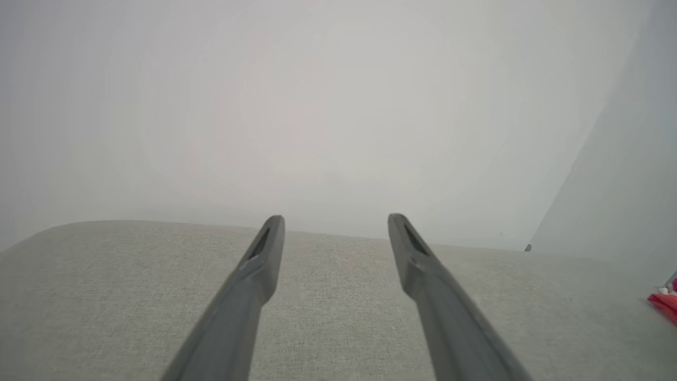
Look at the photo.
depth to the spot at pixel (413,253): 8 cm.
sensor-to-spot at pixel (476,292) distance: 33 cm.
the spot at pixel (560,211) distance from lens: 70 cm.
